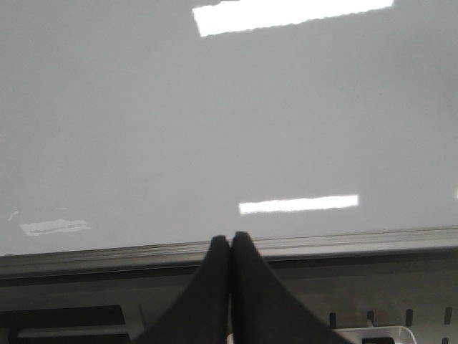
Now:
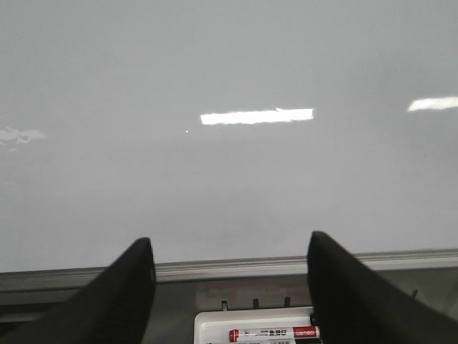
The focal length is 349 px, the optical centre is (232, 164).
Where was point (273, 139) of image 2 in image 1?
[302, 111]
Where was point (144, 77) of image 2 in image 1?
[180, 64]
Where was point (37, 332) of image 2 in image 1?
on the gripper
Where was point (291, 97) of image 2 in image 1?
[318, 72]
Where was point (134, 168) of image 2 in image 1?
[167, 145]
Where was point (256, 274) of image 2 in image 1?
[291, 253]
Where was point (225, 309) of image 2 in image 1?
hidden
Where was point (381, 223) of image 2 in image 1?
[428, 194]
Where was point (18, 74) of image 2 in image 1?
[73, 68]
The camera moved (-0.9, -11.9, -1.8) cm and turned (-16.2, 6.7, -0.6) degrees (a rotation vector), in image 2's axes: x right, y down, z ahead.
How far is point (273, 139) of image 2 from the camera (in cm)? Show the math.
Same point in image 1: (302, 111)
Lens distortion: small
With the camera's turn undone = (302, 111) rotated by (16.2, -6.7, 0.6) degrees = (265, 5)
Parallax in y = 5 - 139 = -134 px
Pixels from centre = 5 - 164 = -159 px
Depth = (focal length × move down - pixels from centre × move ahead) / parallax = (349 × (-11.9) - (-159) × (-1.8)) / (-134) = (-4153.1 - 286.2) / (-134) = -4439.3 / (-134) = 33.1 cm
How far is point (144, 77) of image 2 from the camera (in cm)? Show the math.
Same point in image 1: (180, 64)
Lens distortion: small
With the camera's turn undone = (180, 64) rotated by (16.2, -6.7, 0.6) degrees = (129, -61)
Parallax in y = -61 - 77 = -138 px
Pixels from centre = -61 - 164 = -225 px
Depth = (focal length × move down - pixels from centre × move ahead) / parallax = (349 × (-11.9) - (-225) × (-1.8)) / (-138) = (-4153.1 - 405) / (-138) = -4558.1 / (-138) = 33.0 cm
